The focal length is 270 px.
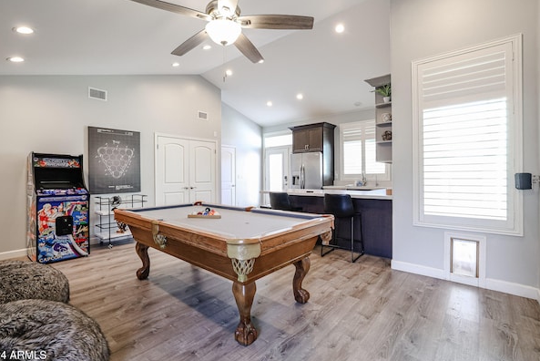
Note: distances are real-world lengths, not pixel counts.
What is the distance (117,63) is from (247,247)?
413 centimetres

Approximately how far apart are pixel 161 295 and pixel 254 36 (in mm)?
4090

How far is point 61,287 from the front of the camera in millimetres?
1881

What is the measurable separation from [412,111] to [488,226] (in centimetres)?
145

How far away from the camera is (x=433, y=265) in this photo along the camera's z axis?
3019 mm

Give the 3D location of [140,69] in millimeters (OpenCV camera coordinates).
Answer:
(-2325, -1992, 4813)

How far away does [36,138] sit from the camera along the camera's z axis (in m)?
4.00

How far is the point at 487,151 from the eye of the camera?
2679mm

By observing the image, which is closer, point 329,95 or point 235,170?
point 329,95

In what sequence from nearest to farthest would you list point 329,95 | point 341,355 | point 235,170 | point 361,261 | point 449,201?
point 341,355, point 449,201, point 361,261, point 329,95, point 235,170

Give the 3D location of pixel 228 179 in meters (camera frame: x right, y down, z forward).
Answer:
(-1.23, -0.04, 7.89)

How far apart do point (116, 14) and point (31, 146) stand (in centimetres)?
252

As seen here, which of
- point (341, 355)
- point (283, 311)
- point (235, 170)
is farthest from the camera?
point (235, 170)

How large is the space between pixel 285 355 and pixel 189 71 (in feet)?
18.1

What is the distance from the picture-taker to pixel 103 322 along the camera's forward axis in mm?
2161

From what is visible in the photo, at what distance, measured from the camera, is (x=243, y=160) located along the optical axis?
8339 mm

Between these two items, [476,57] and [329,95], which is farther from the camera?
[329,95]

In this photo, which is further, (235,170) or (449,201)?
(235,170)

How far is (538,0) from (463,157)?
4.92 feet

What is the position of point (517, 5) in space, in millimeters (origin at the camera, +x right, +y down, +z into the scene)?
(2363, -1672, 2511)

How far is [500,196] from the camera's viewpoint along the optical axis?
2.62m

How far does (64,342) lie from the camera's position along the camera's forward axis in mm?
1187

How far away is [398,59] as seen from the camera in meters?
3.21
